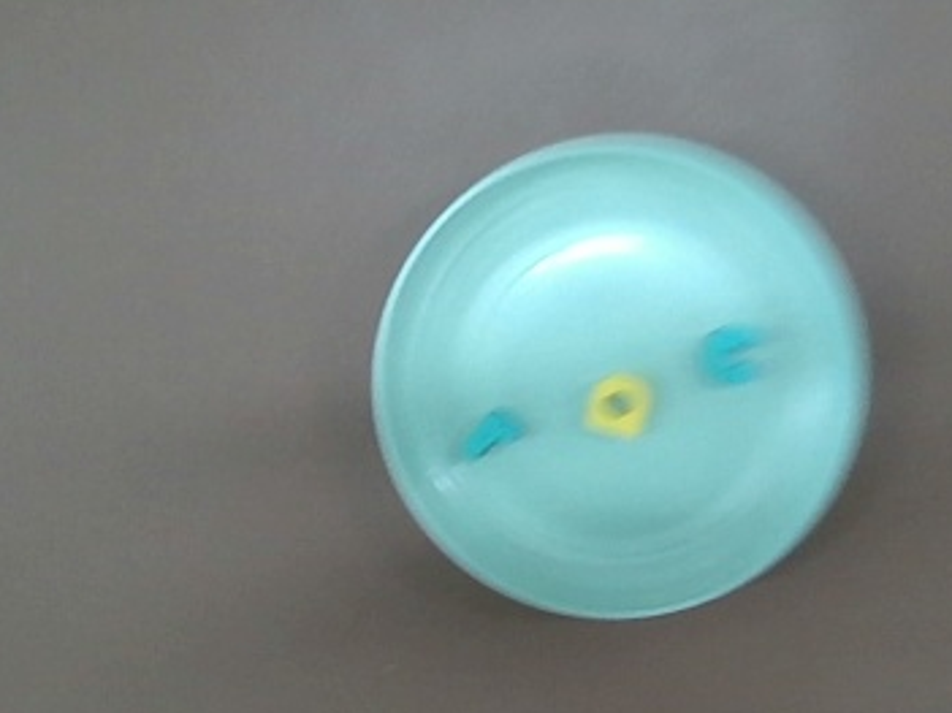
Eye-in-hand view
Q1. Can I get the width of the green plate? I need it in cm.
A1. about 20.0 cm

